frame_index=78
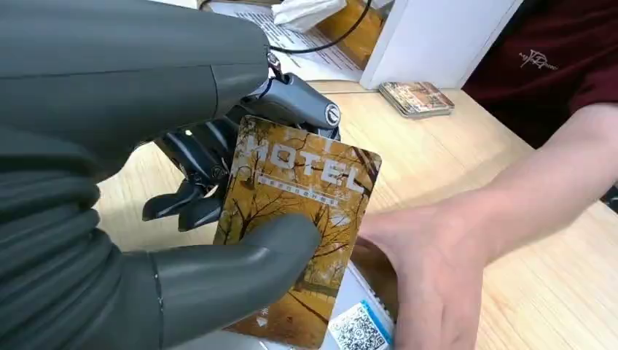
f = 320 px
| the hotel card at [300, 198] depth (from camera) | 18 cm |
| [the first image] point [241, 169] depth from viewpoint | 17 cm |
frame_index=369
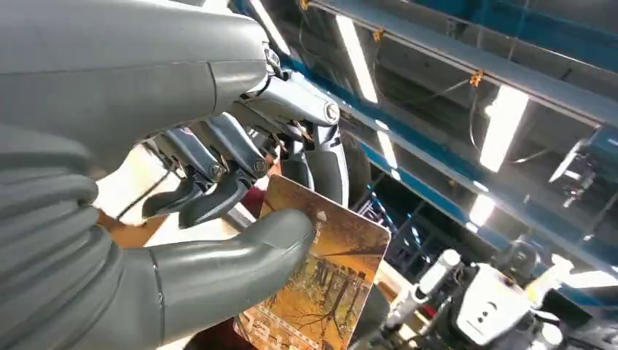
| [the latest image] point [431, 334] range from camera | 173 cm |
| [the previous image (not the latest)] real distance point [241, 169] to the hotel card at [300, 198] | 4 cm |
